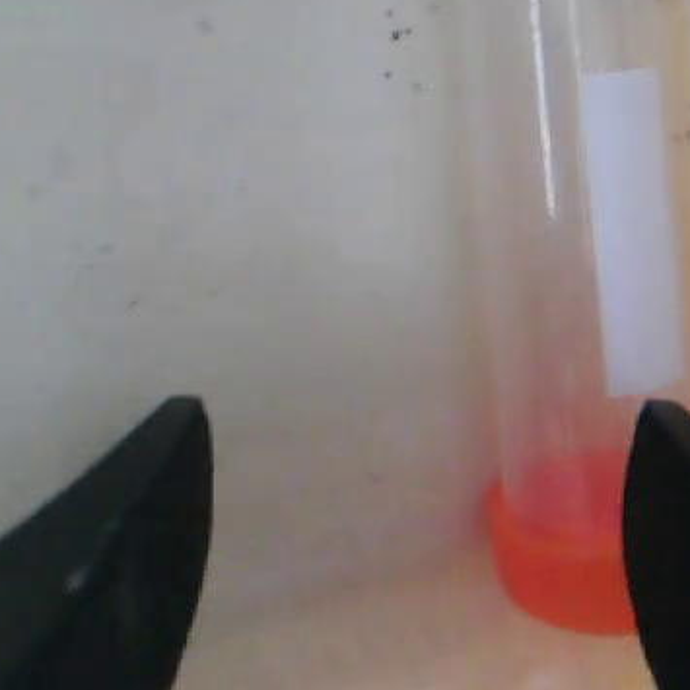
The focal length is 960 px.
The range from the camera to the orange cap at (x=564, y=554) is 14.2 centimeters.
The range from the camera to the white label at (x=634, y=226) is 14.4 centimeters.
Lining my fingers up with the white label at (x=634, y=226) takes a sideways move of 3.1 centimeters to the right.
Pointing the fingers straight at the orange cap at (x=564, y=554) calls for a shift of 2.0 centimeters to the right and 2.5 centimeters down.
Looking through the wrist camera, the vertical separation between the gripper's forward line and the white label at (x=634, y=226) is 2.0 centimeters up.
